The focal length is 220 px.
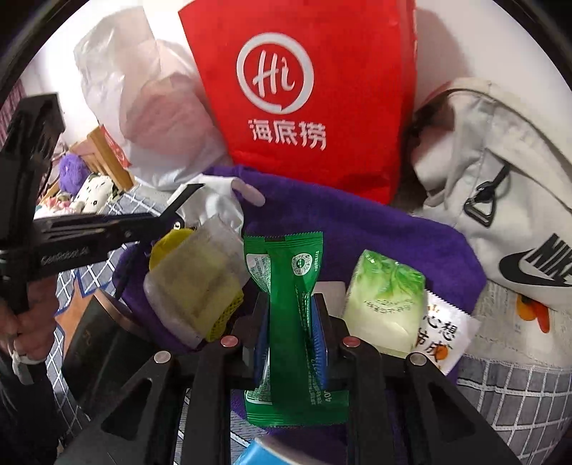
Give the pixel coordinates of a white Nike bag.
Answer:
(501, 200)

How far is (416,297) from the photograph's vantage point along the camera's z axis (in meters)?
0.132

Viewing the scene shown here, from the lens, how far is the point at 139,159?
25.0 cm

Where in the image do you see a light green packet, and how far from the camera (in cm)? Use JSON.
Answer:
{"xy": [386, 304], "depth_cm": 13.1}

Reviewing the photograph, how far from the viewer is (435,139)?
0.167m

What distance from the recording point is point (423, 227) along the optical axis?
0.592 feet

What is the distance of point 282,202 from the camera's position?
0.823ft

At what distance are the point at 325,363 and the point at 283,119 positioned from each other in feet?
0.684

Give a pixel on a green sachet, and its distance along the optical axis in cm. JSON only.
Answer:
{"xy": [293, 304], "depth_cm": 12.3}

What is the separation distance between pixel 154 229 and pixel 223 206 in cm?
9.1

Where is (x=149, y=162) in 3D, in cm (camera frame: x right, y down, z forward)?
(-20.8, -11.9, 26.0)

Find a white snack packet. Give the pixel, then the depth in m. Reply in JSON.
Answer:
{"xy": [443, 336], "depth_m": 0.119}

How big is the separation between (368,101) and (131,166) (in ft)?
1.119

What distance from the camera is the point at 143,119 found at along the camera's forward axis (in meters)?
0.208

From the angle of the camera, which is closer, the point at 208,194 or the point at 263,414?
the point at 263,414

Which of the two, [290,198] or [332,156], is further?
[290,198]

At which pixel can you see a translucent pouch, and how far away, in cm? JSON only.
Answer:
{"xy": [193, 282], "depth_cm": 18.4}

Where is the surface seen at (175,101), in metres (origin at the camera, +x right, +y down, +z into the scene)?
(-0.161, -0.199, 0.230)

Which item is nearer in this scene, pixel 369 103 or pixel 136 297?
pixel 369 103

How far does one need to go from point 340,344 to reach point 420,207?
229mm

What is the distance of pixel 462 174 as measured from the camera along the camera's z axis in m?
0.150

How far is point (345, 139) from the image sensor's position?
7.05 inches
